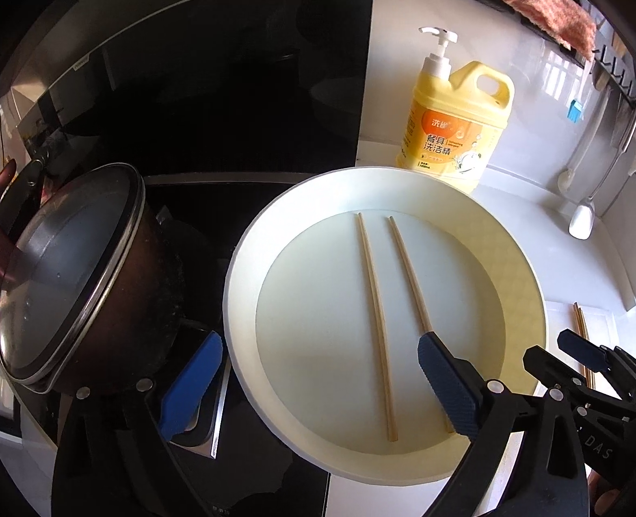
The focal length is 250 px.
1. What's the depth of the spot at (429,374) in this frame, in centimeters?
approximately 9 cm
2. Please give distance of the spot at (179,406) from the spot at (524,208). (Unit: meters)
approximately 0.56 m
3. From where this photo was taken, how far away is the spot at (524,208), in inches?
approximately 14 in
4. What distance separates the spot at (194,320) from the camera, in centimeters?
approximately 18 cm
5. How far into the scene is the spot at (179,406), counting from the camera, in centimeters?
approximately 6 cm
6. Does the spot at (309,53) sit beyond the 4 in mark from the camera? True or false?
true
